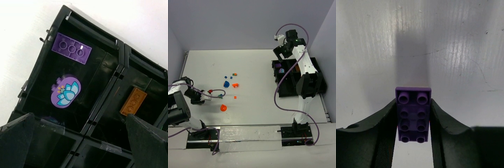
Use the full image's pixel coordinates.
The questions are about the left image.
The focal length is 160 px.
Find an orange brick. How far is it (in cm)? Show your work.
Pixel: (133, 101)
Endpoints: (125, 115), (141, 89)
Apparent span = sqrt((141 - 125)^2 + (115 - 89)^2) = 31 px
True span ≈ 6.5 cm
Distance = focal length * true span / apparent span = 160 * 6.5 / 31 = 33.5 cm
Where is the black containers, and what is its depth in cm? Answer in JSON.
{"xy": [120, 49], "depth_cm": 26.8}
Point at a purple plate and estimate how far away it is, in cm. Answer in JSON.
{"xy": [72, 48], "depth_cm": 27.8}
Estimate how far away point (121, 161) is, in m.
0.328
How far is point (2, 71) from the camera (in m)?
0.287
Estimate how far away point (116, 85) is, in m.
0.256
